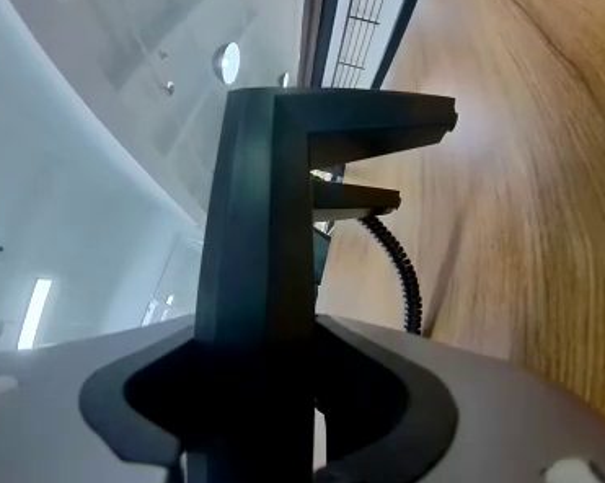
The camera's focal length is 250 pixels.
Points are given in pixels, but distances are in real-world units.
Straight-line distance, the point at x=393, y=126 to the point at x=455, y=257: 120 mm.
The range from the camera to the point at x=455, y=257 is 181 mm.
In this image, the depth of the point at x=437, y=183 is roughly 230 mm.
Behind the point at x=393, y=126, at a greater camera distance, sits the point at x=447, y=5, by 96 mm.
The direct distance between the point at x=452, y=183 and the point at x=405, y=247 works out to 95 mm.
